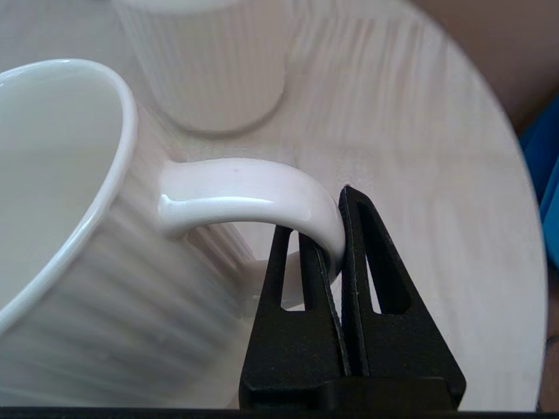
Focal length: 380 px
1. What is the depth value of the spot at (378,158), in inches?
9.3
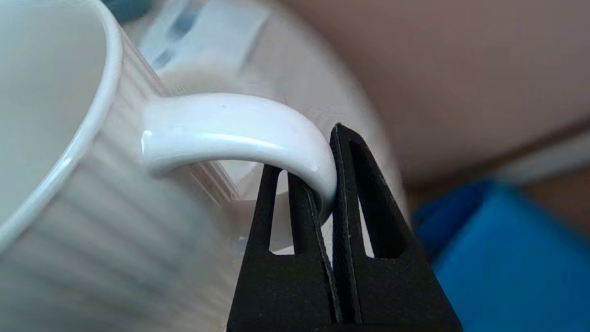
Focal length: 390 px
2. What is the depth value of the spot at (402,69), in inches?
20.3
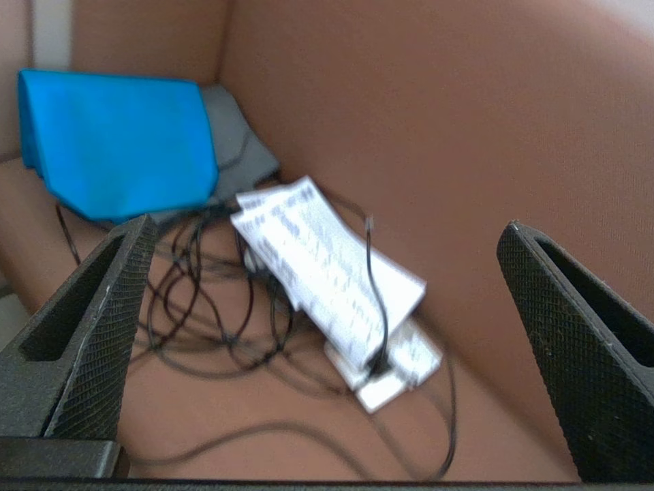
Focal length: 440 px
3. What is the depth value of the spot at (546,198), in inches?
22.7
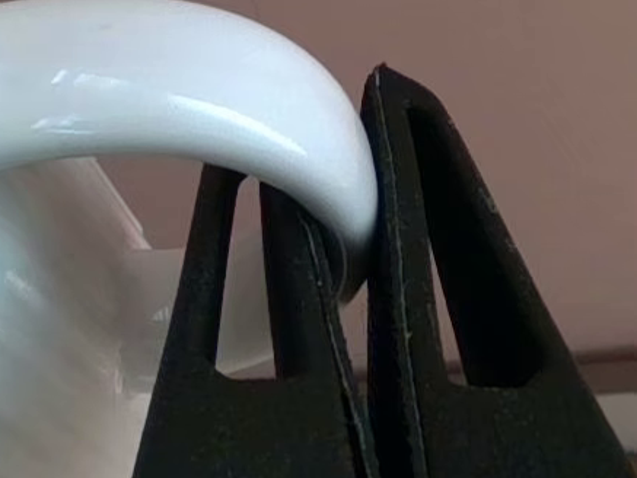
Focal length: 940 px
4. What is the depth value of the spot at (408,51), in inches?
13.8
